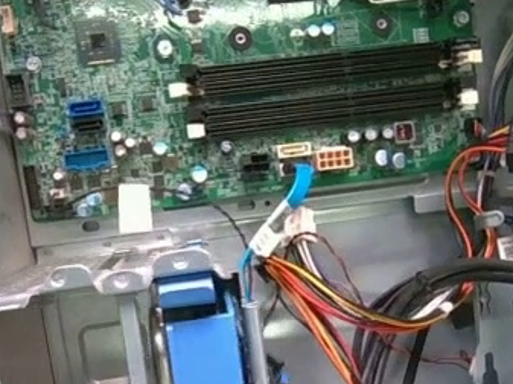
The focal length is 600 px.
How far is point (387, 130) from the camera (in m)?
0.32
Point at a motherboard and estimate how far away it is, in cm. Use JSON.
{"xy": [262, 63], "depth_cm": 31.4}
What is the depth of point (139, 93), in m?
0.31
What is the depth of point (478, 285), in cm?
29.7
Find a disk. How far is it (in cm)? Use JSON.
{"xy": [198, 345], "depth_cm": 18.6}
